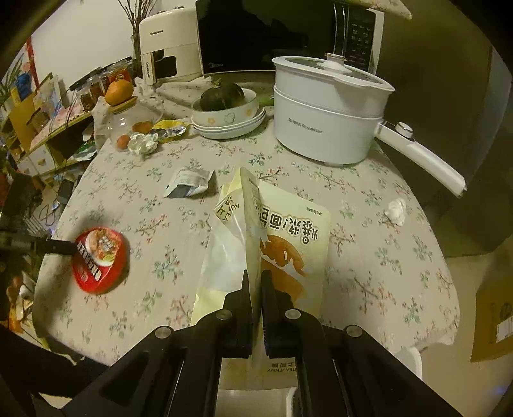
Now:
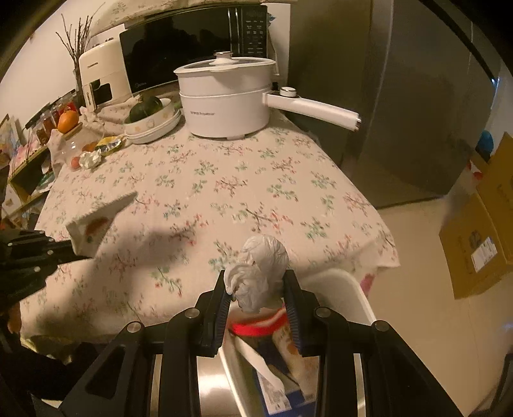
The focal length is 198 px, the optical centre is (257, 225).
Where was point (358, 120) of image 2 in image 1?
[464, 188]
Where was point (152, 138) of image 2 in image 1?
[227, 136]
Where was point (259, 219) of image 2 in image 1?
[367, 294]
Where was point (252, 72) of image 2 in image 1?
[376, 95]
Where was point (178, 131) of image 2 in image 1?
[261, 134]
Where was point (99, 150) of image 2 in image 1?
[156, 134]
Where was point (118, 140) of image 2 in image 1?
[182, 128]
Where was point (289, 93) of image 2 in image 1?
[405, 132]
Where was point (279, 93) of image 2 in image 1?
[395, 128]
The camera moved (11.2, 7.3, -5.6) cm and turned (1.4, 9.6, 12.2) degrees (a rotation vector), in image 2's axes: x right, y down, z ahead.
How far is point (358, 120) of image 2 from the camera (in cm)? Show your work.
Same point in image 1: (464, 188)
Lens distortion: too large to triangulate
Estimated depth ≈ 31.3 cm
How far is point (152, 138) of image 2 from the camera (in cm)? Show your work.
Same point in image 1: (227, 136)
Lens distortion: too large to triangulate
Estimated depth ≈ 42.8 cm
